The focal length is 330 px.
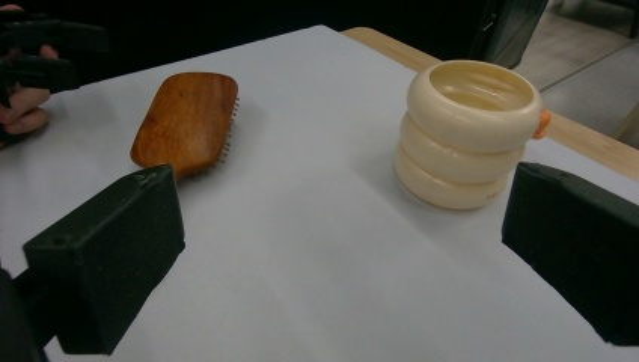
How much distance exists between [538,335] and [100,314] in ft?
0.84

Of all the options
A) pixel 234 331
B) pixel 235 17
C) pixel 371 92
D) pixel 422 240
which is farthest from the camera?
pixel 235 17

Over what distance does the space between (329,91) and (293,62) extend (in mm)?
96

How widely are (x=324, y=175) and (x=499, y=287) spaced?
0.17 m

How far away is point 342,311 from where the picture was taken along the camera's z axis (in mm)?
226

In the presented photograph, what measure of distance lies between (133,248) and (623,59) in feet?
9.99

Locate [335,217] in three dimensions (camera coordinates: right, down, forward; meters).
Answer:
(0.014, 0.032, 0.283)

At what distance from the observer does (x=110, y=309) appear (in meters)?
0.06

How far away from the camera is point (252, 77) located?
0.45 m

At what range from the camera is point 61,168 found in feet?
1.04

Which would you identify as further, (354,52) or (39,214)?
(354,52)

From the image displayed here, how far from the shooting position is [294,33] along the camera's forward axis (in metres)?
0.56

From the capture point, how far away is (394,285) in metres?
0.24

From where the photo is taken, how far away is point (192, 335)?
213 mm

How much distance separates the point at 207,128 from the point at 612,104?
225.4 cm

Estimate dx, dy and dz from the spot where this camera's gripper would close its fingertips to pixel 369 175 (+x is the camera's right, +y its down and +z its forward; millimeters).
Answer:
(41, -11, 208)

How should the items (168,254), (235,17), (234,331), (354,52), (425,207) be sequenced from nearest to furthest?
(168,254)
(234,331)
(425,207)
(354,52)
(235,17)

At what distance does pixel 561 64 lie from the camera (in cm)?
211.1

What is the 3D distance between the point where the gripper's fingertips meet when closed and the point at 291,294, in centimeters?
14.5

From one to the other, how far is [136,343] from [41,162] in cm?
23.0

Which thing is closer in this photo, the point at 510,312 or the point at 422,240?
the point at 510,312

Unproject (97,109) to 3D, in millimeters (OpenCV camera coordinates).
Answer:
(-263, -85, 386)

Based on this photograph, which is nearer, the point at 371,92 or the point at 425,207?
the point at 425,207

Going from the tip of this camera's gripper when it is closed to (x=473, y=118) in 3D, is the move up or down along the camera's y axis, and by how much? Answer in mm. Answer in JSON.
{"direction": "up", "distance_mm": 50}

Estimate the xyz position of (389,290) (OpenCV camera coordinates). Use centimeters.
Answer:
(5.1, 8.0, 23.8)

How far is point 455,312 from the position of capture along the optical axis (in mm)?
227

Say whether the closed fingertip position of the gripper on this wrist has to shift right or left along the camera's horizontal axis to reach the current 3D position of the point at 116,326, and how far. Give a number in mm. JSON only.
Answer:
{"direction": "left", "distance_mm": 48}
